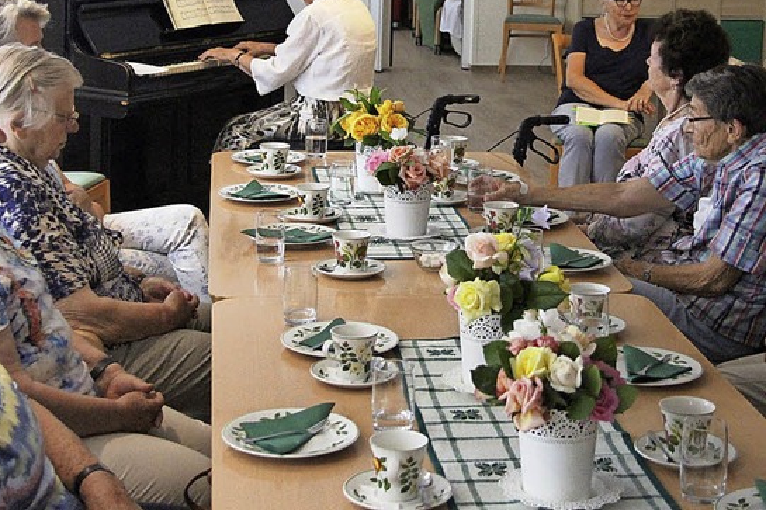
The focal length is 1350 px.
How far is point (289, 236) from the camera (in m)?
3.151
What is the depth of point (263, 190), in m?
3.611
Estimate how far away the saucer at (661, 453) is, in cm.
190.7
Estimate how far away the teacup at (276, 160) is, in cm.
391.6
